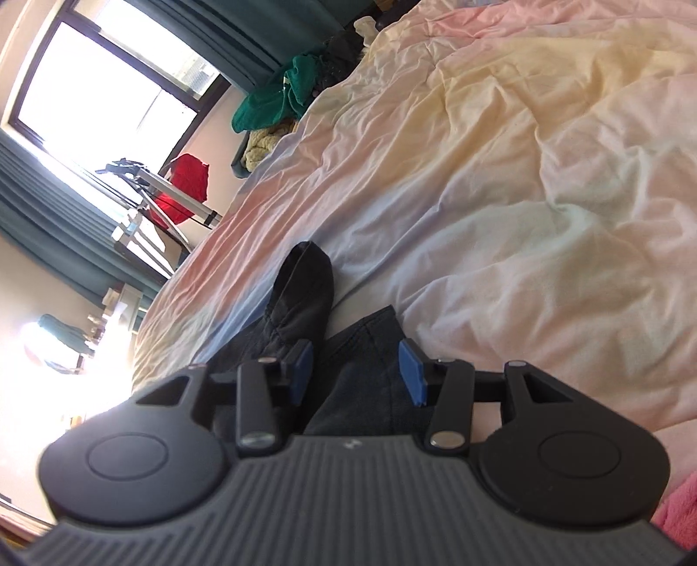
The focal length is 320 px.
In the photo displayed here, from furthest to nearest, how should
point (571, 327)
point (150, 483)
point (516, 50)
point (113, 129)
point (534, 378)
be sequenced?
point (113, 129), point (516, 50), point (571, 327), point (534, 378), point (150, 483)

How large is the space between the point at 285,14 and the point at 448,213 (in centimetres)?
171.4

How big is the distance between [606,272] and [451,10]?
639 millimetres

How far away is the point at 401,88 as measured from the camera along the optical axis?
47.8 centimetres

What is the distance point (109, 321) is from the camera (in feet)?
5.429

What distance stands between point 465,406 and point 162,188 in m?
1.518

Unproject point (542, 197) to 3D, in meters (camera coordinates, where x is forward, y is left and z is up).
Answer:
(0.231, -0.155, 0.061)

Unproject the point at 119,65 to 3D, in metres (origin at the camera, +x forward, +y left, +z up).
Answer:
(1.325, 1.495, 1.307)

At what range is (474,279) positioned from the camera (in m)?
0.224

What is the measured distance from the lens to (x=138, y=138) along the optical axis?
1681 millimetres

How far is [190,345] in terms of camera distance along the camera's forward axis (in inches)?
23.56

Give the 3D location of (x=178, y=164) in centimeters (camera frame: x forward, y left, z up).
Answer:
(140.9, 89.3, 54.1)

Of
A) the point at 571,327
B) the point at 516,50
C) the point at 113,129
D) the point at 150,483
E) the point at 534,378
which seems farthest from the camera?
the point at 113,129

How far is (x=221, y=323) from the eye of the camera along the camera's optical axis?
52.8 cm

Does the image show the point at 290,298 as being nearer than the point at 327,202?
Yes

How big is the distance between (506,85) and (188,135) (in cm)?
198.5

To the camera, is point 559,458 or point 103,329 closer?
point 559,458

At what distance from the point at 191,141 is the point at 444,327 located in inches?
80.07

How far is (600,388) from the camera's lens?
0.129 m

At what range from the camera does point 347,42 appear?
3.708 feet

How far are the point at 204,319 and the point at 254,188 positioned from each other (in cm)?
29.7

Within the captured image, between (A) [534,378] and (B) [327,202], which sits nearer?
(A) [534,378]

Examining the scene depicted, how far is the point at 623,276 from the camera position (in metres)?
0.143
